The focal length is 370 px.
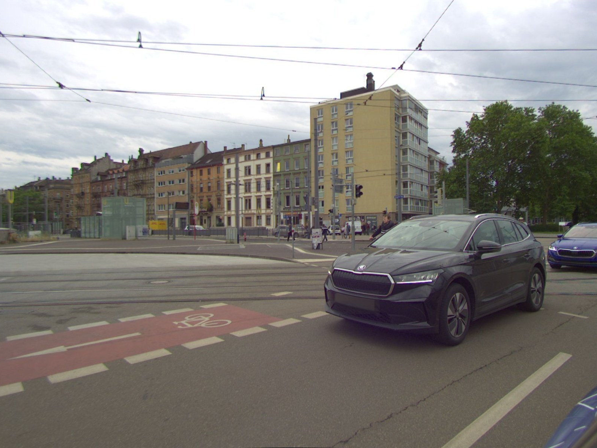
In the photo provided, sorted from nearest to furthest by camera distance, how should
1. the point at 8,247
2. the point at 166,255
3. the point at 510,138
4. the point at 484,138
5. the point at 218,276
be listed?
the point at 218,276 → the point at 166,255 → the point at 8,247 → the point at 510,138 → the point at 484,138

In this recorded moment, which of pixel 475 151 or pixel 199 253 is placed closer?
pixel 199 253

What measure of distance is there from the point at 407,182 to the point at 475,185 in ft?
40.9

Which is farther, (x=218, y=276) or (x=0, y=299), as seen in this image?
(x=218, y=276)

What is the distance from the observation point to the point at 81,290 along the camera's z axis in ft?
27.5

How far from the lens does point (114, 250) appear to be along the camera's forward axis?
23232mm

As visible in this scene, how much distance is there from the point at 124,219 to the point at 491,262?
3720 cm

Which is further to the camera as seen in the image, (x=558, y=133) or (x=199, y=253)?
(x=558, y=133)

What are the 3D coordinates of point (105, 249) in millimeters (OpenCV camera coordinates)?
(-12663, 1601, 24044)

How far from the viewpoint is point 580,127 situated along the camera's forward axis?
58.6 m

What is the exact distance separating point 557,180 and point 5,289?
228ft

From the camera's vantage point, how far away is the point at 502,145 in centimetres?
6089

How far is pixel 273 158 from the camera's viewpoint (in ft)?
242

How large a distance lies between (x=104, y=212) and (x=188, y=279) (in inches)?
1277

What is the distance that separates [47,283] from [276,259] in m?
8.13

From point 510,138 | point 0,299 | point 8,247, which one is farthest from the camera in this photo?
point 510,138

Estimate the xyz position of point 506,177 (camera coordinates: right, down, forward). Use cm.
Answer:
(3193, -683, 5738)

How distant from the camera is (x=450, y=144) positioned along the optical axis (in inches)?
2567

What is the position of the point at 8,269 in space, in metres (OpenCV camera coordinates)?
(-9.93, 1.51, 12.52)

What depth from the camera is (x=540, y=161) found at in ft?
172

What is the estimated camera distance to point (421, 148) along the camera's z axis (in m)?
68.1

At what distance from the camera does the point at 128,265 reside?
13438mm

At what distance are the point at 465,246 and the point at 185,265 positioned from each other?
10.6 meters
